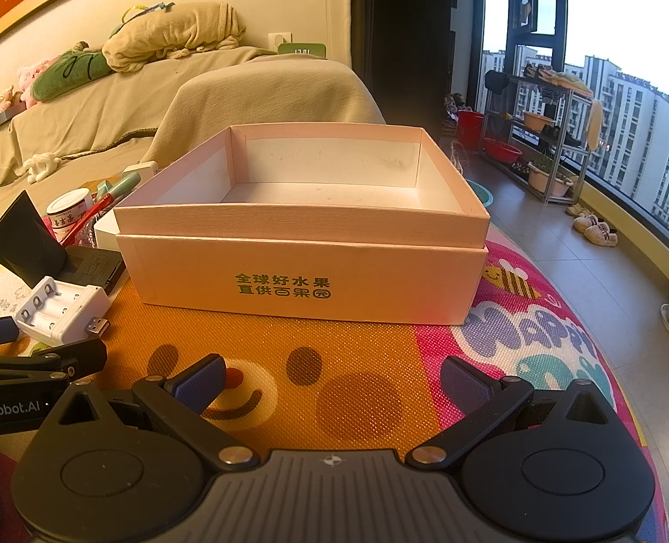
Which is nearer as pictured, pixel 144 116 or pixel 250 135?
pixel 250 135

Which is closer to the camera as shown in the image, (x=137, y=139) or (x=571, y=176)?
(x=137, y=139)

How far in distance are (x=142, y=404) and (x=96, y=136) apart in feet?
4.00

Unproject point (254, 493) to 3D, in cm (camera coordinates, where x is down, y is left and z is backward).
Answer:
(3.6, 1.3, -4.4)

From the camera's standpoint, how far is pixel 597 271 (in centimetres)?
115.5

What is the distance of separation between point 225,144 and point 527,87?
2.50 metres

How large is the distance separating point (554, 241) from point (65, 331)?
68.02 inches

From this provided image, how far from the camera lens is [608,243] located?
4.263 ft

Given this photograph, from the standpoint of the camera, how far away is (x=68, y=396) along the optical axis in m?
0.06

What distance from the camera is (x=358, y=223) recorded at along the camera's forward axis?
144 mm

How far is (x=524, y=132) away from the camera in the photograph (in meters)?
1.98

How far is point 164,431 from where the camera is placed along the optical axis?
64 millimetres

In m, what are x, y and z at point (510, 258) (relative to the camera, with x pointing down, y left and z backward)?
(-0.011, -0.145, -0.243)

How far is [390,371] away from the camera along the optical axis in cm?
15.2

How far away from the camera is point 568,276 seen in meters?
1.12

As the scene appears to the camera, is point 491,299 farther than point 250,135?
No

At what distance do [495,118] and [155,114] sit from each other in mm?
2430
